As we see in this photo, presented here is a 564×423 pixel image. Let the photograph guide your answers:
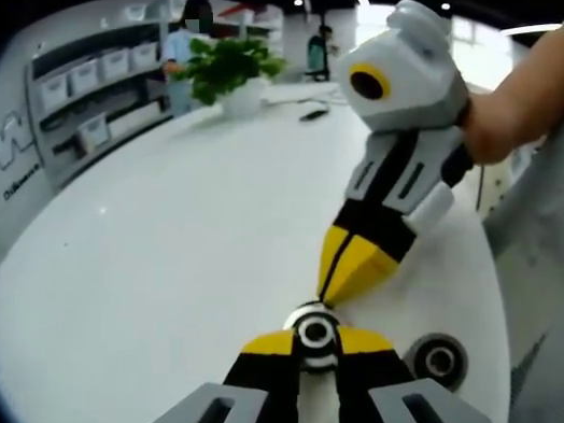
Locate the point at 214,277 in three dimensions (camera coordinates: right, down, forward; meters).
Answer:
(-0.059, 0.055, 0.186)

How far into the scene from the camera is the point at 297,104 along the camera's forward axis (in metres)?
0.78

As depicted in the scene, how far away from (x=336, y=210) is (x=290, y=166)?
5.09 inches

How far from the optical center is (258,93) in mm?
700

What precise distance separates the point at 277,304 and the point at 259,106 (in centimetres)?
72.2

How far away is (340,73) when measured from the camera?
0.12 meters

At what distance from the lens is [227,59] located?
1.891 ft

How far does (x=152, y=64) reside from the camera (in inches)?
63.19

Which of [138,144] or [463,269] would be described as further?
[138,144]

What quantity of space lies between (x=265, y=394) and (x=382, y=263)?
0.09 m

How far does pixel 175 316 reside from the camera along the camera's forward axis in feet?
0.51

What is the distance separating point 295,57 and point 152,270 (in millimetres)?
4633

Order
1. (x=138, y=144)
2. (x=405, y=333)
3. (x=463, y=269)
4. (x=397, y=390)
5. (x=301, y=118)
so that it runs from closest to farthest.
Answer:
(x=397, y=390) < (x=405, y=333) < (x=463, y=269) < (x=301, y=118) < (x=138, y=144)

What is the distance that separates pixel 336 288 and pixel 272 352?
0.06m

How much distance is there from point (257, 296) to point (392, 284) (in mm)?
104

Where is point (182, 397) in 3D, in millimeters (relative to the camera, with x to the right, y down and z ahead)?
(-71, 118, 102)

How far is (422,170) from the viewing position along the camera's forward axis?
10.7 cm

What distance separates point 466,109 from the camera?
10.7 cm

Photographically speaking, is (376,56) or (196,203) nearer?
(376,56)

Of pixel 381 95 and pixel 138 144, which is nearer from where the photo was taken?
pixel 381 95

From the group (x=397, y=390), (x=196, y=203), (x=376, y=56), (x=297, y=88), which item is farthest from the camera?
(x=297, y=88)

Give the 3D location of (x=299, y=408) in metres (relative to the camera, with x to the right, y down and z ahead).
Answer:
(0.006, 0.111, 0.094)

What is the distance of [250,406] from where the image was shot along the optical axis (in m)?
0.05
